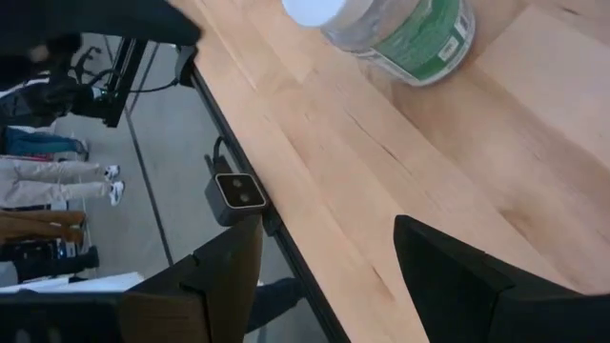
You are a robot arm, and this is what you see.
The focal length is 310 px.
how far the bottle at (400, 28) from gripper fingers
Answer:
Around 0.10 m to the bottle at (400, 28).
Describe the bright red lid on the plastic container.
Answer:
The lid is white, not red.
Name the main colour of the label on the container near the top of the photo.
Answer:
The label is mainly green.
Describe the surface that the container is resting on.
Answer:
It is on a light brown wooden tabletop.
